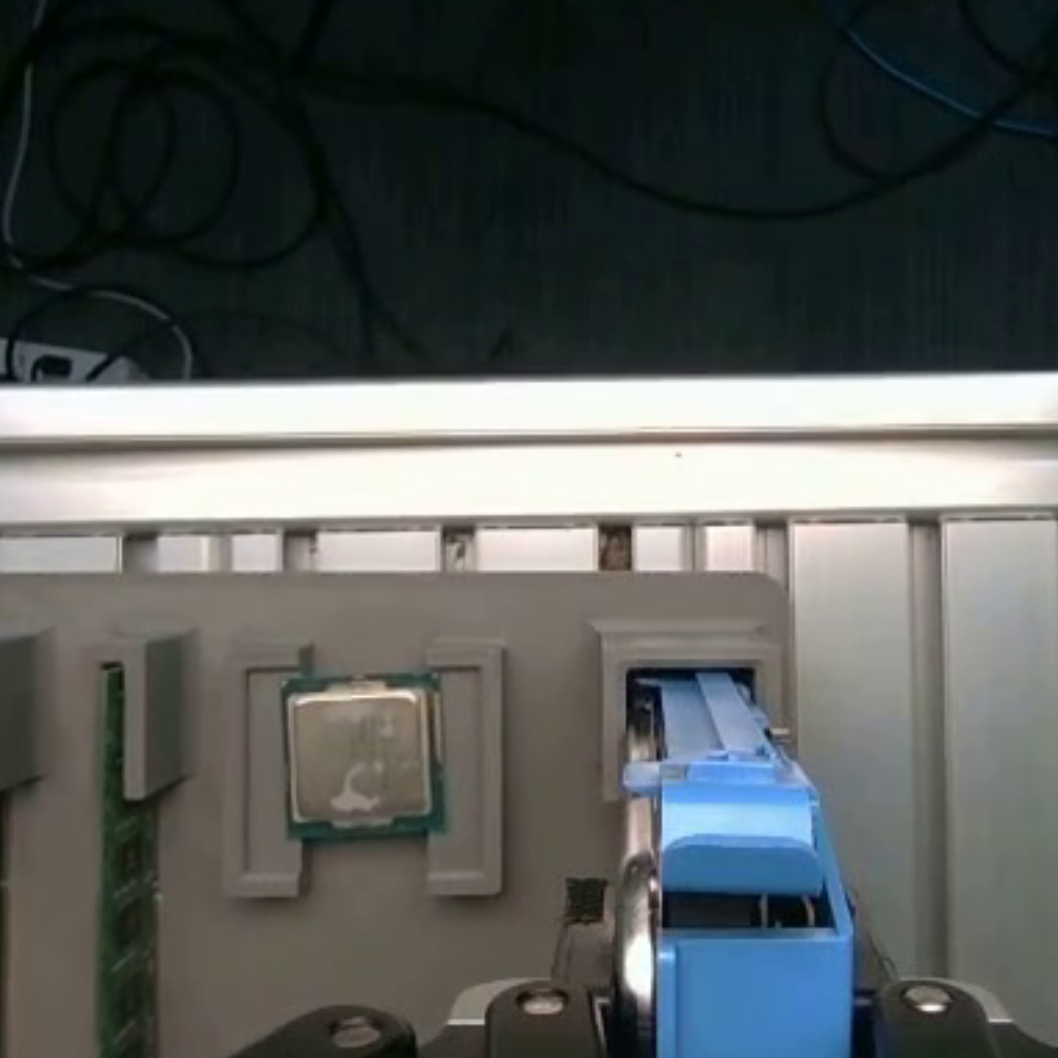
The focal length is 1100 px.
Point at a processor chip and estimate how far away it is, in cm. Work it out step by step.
Position in the image: (364, 768)
Edge pixels: (359, 677), (366, 834)
Size in the image = √((366 - 359)² + (834 - 677)²) = 157 px
Actual size ≈ 3.7 cm
Depth = focal length · actual size / size in the image = 1100 · 3.7 / 157 = 25.9 cm
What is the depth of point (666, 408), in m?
0.280
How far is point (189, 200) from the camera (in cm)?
109.9
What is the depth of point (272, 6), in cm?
110.8
